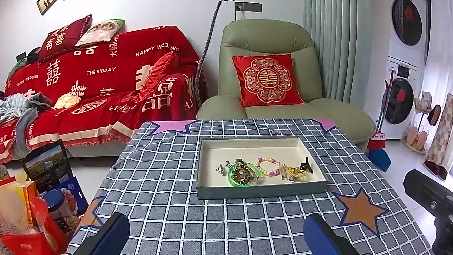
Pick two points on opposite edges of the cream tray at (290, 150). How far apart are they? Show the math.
Real size: about 30.5 cm
Opposite edges: (197, 169), (319, 165)
Apparent size = sqrt((319 - 197)^2 + (169 - 165)^2) = 122 px
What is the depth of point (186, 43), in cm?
161.8
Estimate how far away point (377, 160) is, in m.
1.40
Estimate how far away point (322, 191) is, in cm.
42.8
